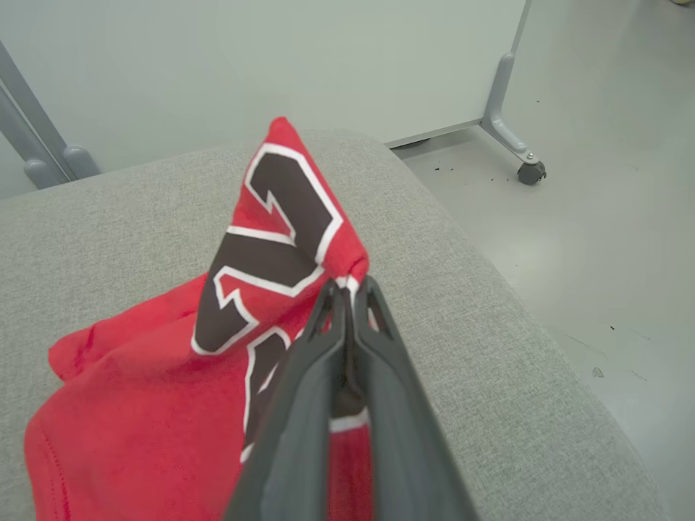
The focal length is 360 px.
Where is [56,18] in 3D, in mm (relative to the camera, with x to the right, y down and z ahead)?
(-403, -336, 454)

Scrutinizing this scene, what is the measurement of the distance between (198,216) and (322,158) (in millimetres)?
139

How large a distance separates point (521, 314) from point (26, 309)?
1.136ft

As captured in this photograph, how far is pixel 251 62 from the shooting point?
602 millimetres

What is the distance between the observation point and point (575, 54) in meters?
1.423

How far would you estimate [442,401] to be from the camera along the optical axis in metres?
0.212

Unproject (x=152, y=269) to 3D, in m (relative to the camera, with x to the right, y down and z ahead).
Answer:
(-0.143, 0.007, 0.255)

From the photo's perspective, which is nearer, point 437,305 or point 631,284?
point 437,305

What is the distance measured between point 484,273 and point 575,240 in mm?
633

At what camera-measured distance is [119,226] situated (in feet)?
0.927

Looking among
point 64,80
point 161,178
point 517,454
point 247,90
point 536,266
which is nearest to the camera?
point 517,454

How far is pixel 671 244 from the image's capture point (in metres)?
0.771

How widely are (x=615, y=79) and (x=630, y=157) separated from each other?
1.752 feet

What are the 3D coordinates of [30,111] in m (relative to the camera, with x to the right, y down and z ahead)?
(-0.490, -0.231, 0.512)

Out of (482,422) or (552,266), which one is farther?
(552,266)

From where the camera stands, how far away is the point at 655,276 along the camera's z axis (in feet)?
2.348

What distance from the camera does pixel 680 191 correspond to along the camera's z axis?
2.905ft

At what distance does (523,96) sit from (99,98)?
1214mm

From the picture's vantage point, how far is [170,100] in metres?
0.589

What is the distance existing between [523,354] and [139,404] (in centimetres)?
22.8

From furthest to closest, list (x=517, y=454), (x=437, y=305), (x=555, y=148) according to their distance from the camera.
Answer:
(x=555, y=148) → (x=437, y=305) → (x=517, y=454)

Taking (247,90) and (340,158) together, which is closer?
(340,158)

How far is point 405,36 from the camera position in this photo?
2.243ft
